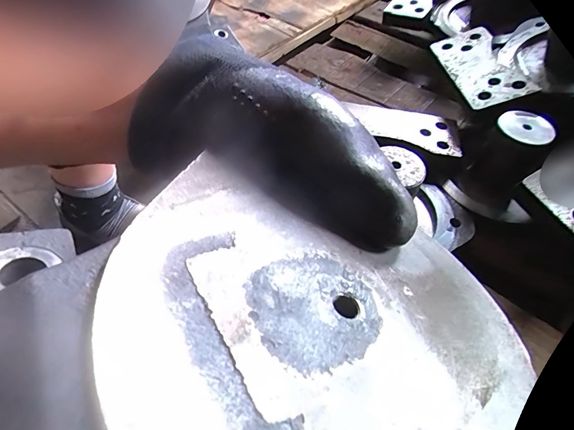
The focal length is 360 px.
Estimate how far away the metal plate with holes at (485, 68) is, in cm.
39.3
